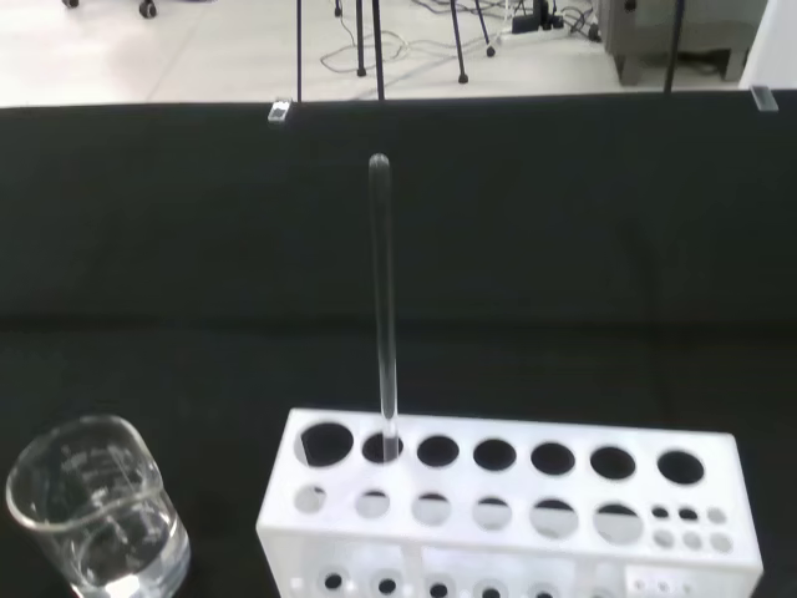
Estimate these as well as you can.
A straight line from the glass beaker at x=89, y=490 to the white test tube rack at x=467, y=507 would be two hundred nineteen millimetres long.
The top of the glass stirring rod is two hundred forty-eight millimetres above the tabletop.
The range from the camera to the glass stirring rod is two hundred eighty-seven millimetres.
